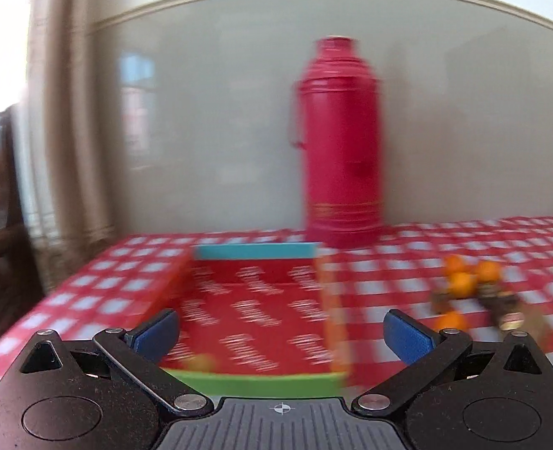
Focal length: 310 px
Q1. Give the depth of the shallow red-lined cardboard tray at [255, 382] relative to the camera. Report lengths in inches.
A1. 6.8 in or so.

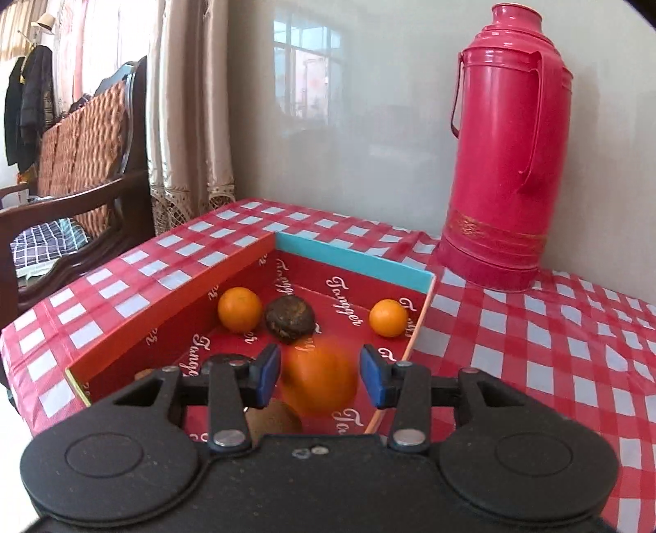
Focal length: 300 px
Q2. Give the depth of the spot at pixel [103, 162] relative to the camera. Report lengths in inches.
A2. 25.1 in or so.

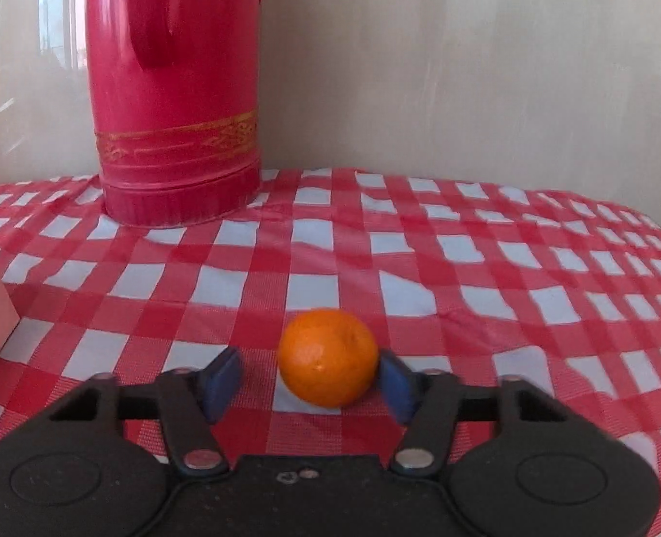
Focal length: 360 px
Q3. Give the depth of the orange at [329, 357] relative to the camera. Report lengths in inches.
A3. 5.1 in or so.

